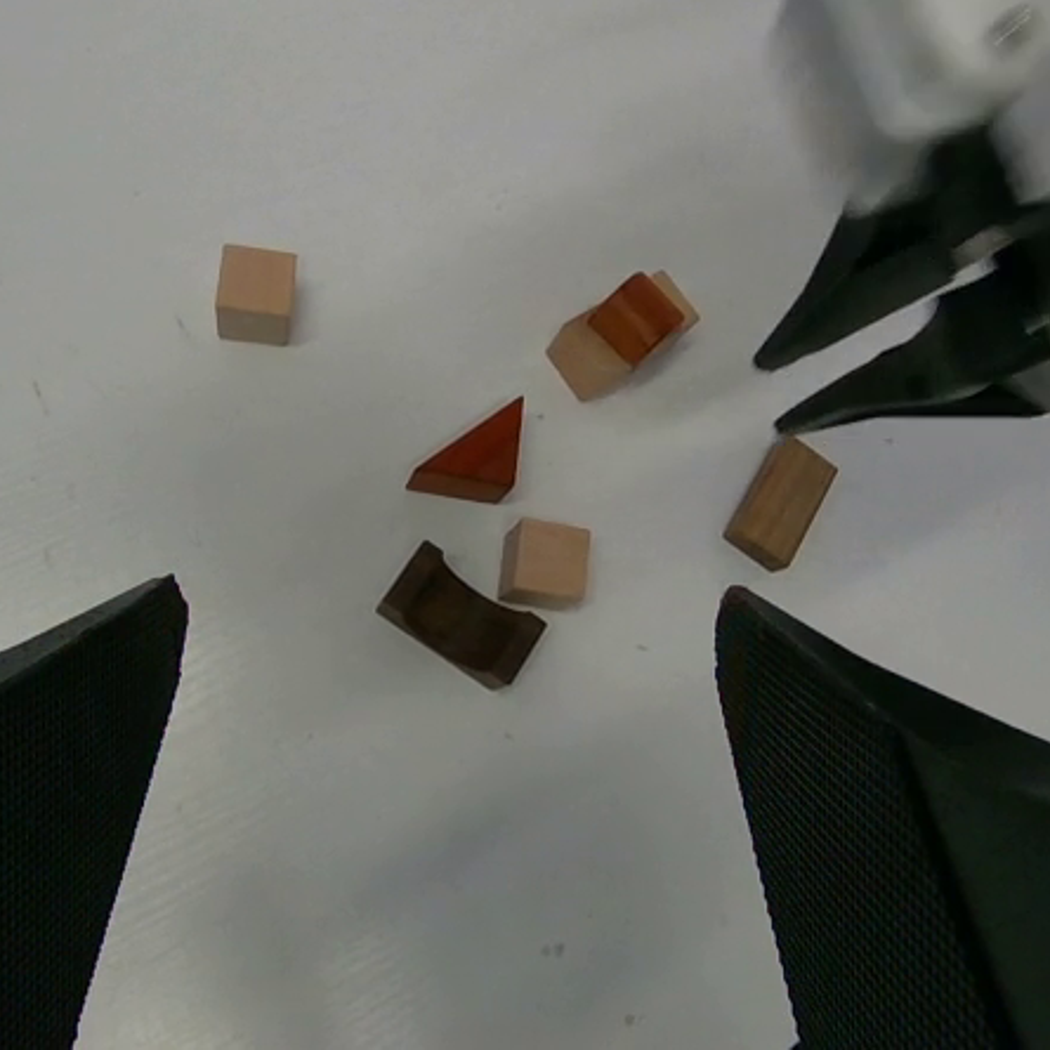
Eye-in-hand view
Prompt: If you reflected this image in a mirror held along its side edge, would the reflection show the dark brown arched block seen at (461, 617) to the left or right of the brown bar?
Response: right

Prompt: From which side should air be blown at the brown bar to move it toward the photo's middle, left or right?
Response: right

